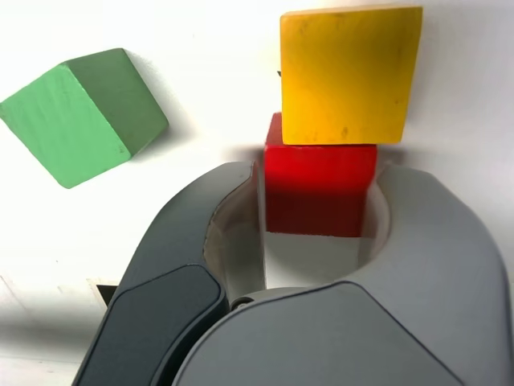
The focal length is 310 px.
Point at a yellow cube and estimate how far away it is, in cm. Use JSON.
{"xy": [349, 76], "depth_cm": 9.6}
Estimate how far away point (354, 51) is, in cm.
9.2
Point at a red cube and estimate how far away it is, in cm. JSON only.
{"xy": [320, 189], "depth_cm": 11.3}
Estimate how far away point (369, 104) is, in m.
0.100
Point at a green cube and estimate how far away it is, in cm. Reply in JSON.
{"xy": [79, 117], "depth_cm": 11.4}
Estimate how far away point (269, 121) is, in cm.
14.8
